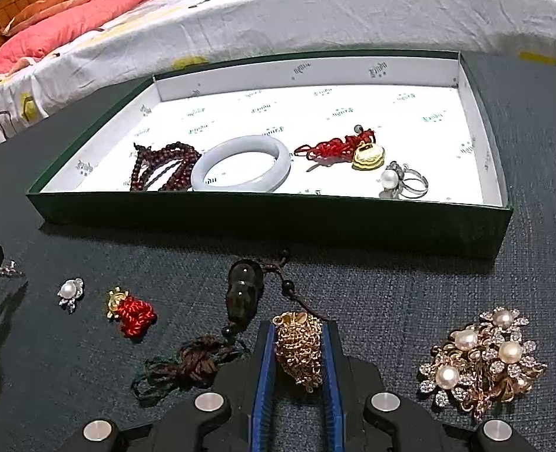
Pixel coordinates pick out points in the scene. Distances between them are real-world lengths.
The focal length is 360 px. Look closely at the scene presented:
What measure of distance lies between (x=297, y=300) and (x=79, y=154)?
254 mm

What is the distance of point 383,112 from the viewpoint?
270 millimetres

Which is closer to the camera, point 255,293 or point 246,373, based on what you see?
point 246,373

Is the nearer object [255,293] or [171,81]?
[255,293]

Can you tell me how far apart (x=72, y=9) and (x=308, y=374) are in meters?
1.617

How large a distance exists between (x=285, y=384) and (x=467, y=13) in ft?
1.719

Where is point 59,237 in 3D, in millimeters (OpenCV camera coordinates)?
(-172, 7, 248)

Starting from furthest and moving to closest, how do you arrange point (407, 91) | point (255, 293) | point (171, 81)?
1. point (171, 81)
2. point (407, 91)
3. point (255, 293)

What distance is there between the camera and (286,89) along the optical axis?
33.7 cm

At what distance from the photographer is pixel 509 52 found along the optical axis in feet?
1.326

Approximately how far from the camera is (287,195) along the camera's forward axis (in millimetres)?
162

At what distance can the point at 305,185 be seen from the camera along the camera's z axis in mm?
222

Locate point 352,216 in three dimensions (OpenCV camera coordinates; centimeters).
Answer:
(3.3, -0.4, 15.9)

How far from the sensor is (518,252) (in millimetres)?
155

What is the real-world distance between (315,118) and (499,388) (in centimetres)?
23.4

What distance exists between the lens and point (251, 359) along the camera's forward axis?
9.5 centimetres

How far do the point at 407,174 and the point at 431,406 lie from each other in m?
0.139

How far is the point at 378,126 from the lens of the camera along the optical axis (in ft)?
0.842

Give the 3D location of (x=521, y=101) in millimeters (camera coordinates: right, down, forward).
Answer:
(226, -120, 270)

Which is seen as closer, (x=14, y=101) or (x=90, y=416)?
(x=90, y=416)

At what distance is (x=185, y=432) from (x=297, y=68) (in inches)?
12.89

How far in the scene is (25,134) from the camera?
1.770ft

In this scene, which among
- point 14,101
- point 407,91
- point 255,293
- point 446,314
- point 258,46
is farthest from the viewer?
point 14,101
